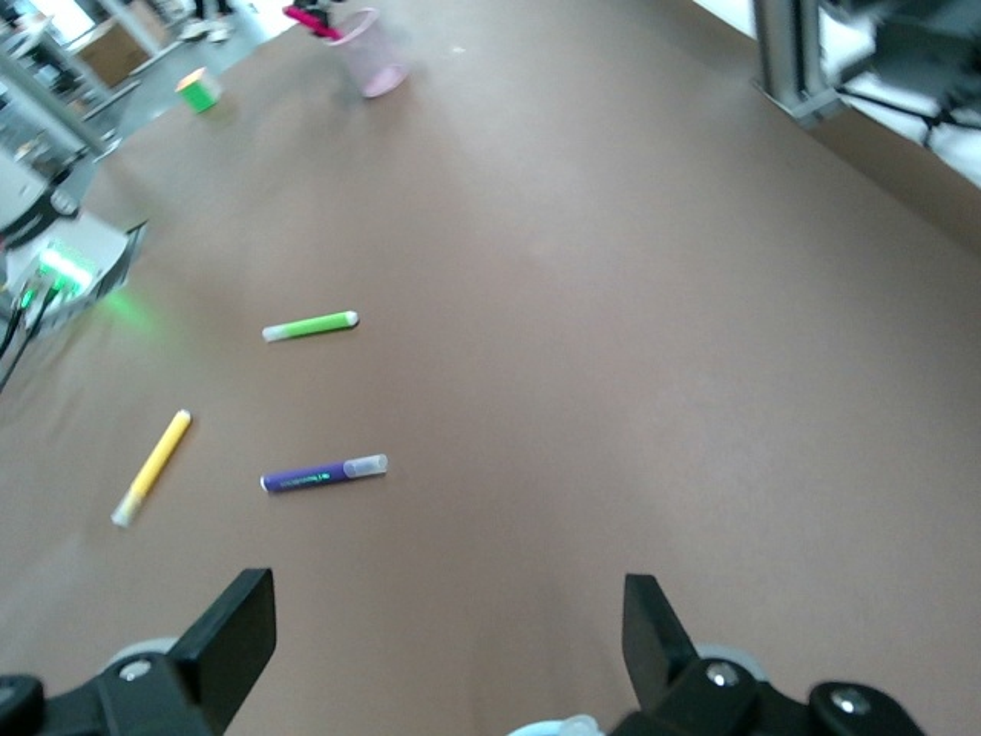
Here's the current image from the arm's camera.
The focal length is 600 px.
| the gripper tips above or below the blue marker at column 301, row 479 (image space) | below |
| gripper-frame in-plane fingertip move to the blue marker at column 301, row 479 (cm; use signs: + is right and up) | [-15.6, -7.7] |
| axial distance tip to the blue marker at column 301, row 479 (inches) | 13.9 |
